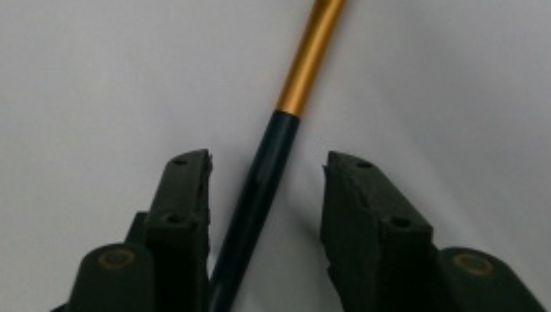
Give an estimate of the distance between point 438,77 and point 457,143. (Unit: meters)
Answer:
Around 0.018 meters, point to point.
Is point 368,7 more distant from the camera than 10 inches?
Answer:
no
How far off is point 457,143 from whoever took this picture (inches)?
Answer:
It's roughly 4.8 inches from the lens.
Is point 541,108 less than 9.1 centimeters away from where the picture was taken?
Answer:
no
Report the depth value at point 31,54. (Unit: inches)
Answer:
4.9 inches, roughly.
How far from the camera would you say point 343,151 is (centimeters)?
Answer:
12.0 centimeters.
